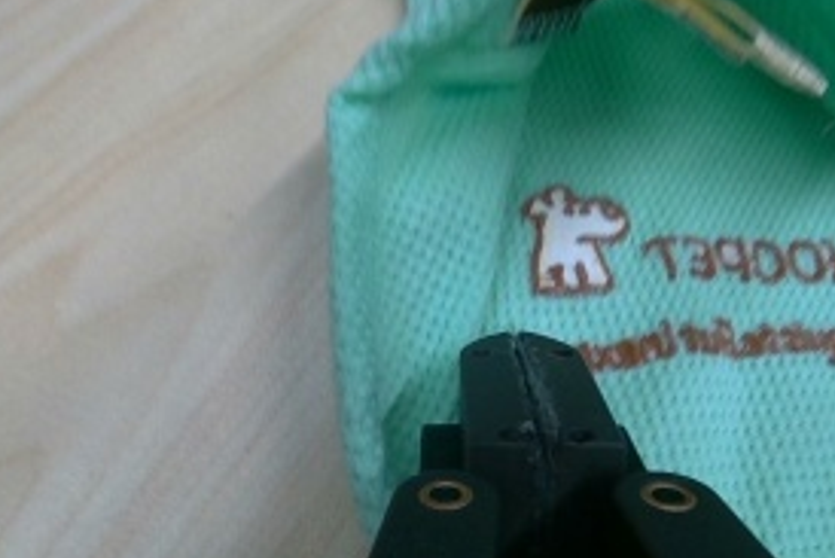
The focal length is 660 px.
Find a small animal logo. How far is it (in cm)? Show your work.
Position in the image: (580, 224)
Endpoints: (537, 240), (620, 240)
Apparent span = 620 - 537 = 83 px
Real span ~ 1.4 cm
Distance = focal length * real span / apparent span = 660 * 1.4 / 83 = 11.1 cm
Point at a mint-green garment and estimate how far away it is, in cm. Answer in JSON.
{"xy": [815, 279], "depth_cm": 13.1}
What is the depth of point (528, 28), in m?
0.113
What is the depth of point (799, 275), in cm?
13.1
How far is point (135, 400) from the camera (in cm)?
11.4
